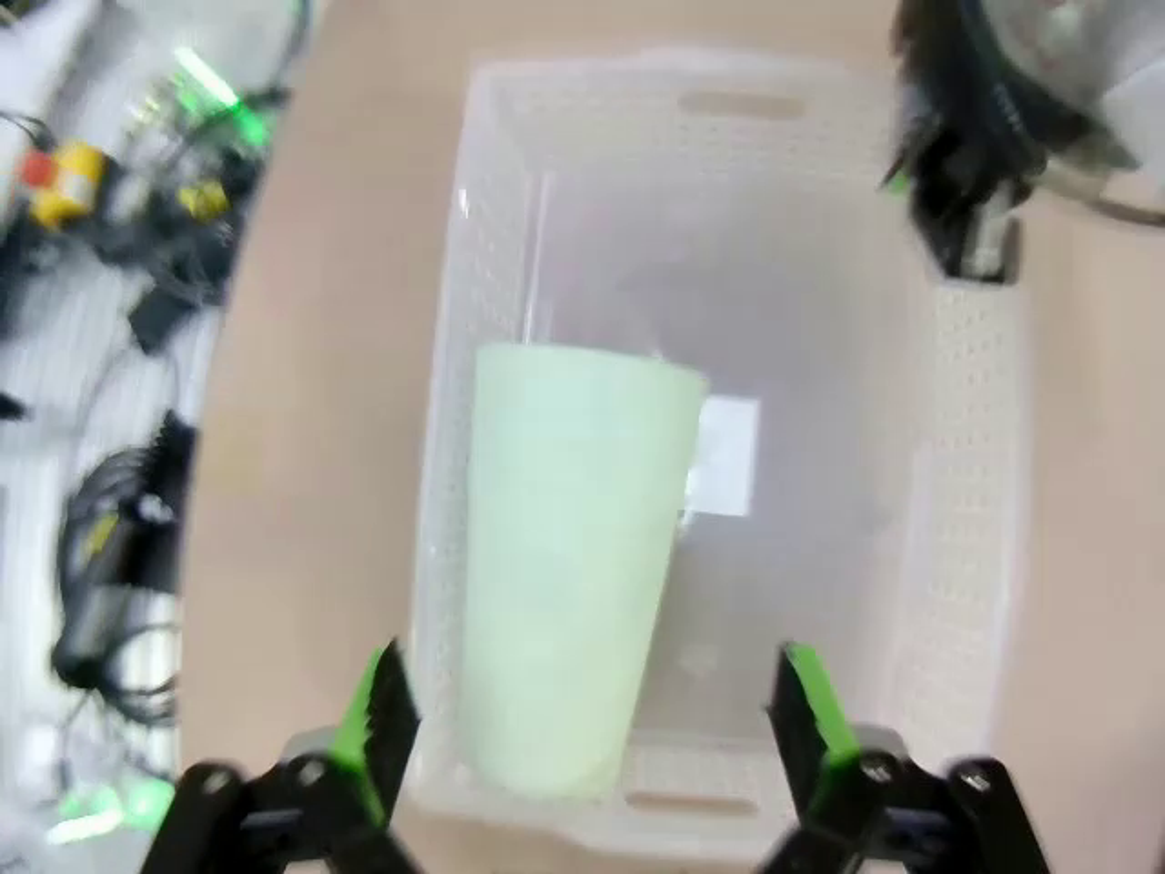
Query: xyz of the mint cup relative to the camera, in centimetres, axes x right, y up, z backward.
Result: (0.0, 0.9, -19.2)
